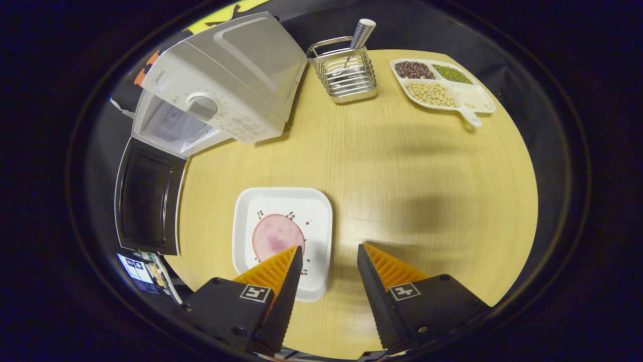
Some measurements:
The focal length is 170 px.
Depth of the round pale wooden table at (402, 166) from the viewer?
approx. 16.5 cm
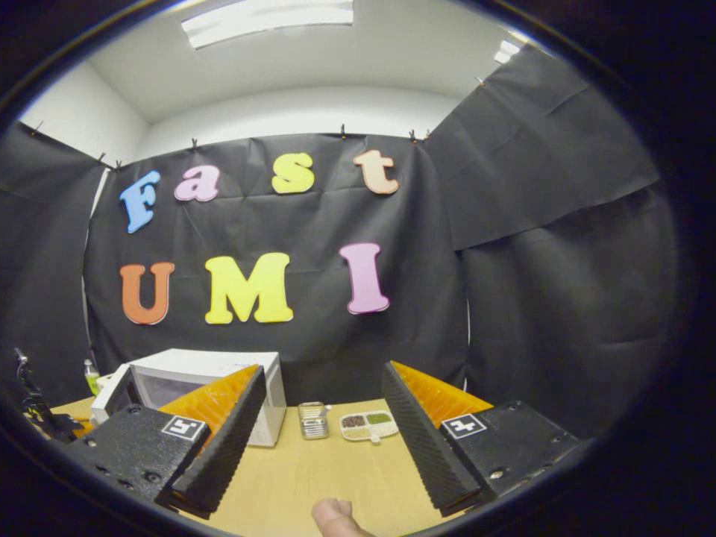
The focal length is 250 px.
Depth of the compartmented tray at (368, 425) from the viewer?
approx. 56.7 cm
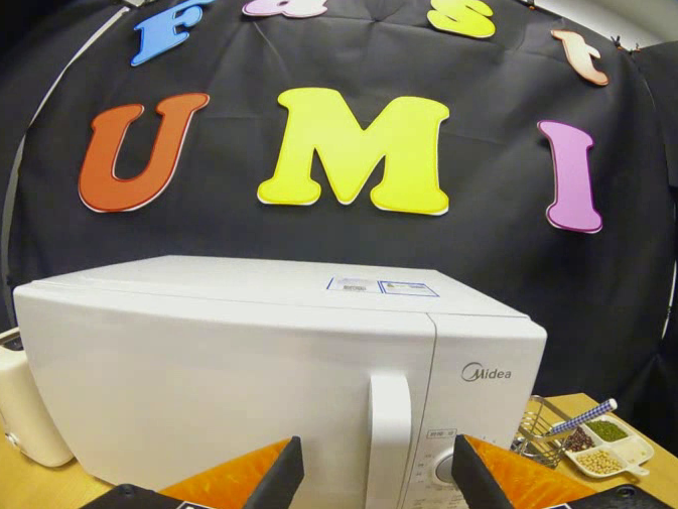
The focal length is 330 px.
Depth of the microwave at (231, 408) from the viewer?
approx. 15.8 cm
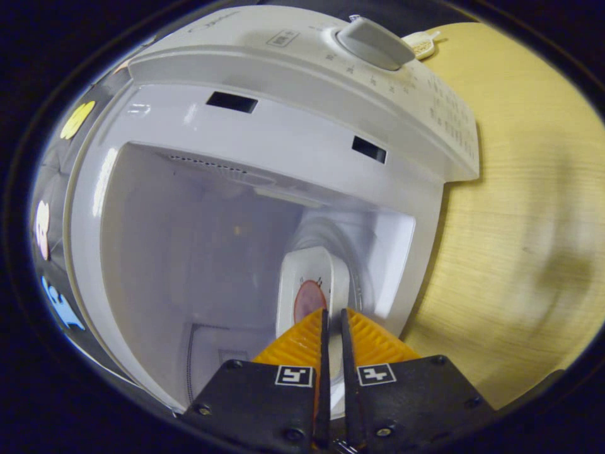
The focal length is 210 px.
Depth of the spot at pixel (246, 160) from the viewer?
approx. 8.4 cm
